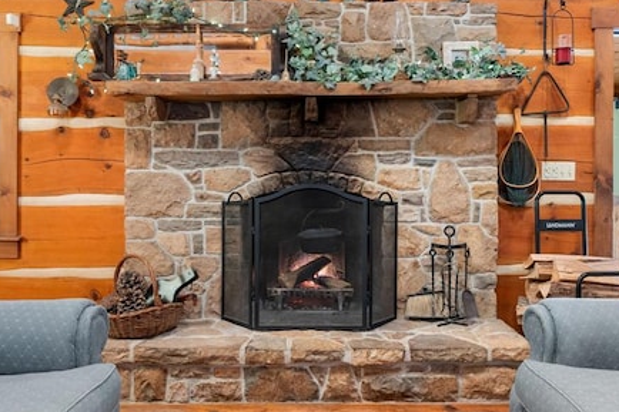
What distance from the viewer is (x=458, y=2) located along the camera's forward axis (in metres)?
3.25

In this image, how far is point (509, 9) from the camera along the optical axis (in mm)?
3413

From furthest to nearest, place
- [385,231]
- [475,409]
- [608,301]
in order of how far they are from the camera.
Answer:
1. [385,231]
2. [475,409]
3. [608,301]

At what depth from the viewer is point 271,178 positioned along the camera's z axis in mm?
3300

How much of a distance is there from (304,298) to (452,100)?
1.48 metres

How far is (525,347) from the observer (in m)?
2.80

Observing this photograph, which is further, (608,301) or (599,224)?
(599,224)

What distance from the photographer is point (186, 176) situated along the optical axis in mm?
3300

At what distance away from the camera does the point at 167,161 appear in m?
3.30

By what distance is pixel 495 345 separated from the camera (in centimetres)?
280

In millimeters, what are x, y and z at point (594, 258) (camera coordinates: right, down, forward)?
(1614, 299, 3093)

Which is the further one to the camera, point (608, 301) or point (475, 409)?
point (475, 409)

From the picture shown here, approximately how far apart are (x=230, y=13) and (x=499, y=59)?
5.43 feet

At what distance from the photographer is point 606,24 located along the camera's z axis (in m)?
3.39

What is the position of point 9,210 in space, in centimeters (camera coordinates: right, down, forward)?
(-186, 3, 345)

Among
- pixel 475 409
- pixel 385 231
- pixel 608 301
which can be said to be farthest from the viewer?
pixel 385 231

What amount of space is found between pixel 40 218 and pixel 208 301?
3.94 feet

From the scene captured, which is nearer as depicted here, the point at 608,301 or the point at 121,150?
the point at 608,301

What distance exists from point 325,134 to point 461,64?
2.85 feet

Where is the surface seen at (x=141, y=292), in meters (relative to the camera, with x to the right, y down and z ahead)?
(-0.90, 0.47, 2.97)

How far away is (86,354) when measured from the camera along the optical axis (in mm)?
1984

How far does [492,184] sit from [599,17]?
4.17ft

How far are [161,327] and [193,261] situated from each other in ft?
1.60
